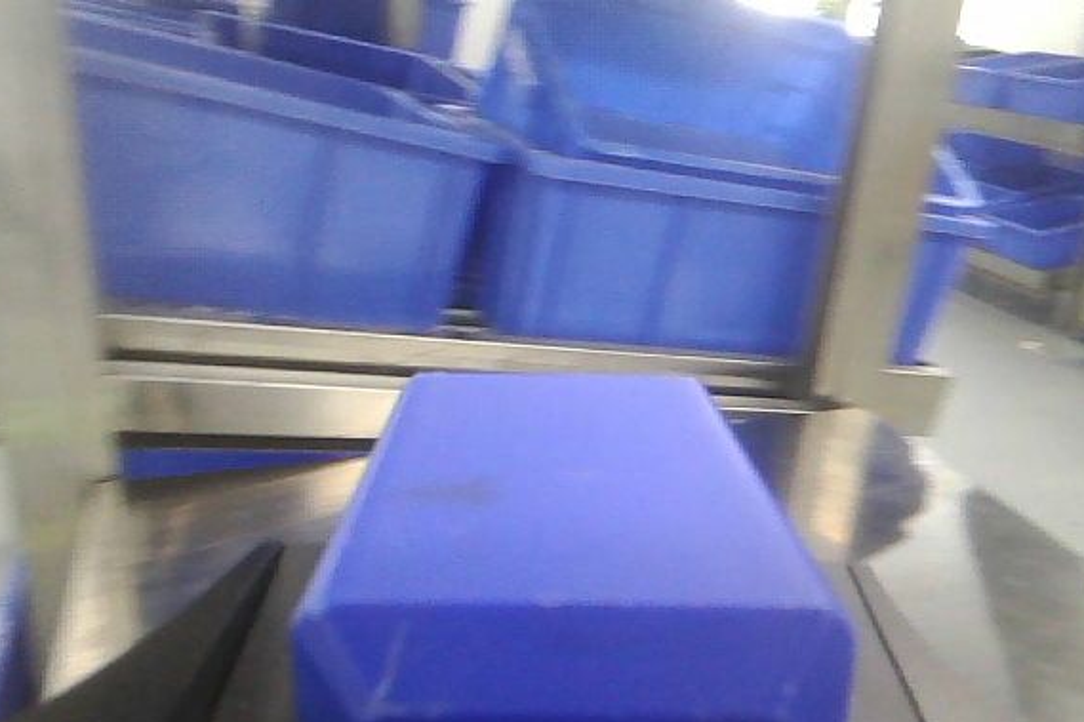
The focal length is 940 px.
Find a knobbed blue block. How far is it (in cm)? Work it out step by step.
Location: (559, 648)
Endpoints: (294, 643), (852, 643)
Apparent size = 852 - 294 = 558 px
True size: about 4.3 cm
Distance = focal length * true size / apparent size = 940 * 4.3 / 558 = 7.2 cm
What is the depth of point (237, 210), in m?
0.70
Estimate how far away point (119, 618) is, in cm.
49.7
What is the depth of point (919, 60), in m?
0.71
